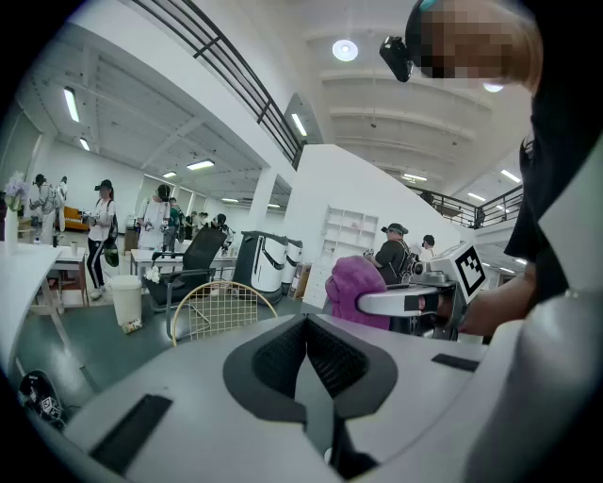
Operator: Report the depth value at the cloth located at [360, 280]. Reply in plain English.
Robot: The camera is separated from the cloth located at [360, 280] by 17.9cm.
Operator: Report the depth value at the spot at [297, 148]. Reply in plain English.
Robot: The camera is separated from the spot at [297, 148] by 348.7cm.
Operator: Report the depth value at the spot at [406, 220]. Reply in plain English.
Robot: The camera is separated from the spot at [406, 220] by 245.7cm.
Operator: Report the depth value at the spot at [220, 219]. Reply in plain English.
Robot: The camera is separated from the spot at [220, 219] by 252.6cm.
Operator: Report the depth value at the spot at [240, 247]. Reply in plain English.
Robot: The camera is separated from the spot at [240, 247] by 204.9cm.
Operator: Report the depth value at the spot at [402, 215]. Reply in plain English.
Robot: The camera is separated from the spot at [402, 215] by 249.0cm.
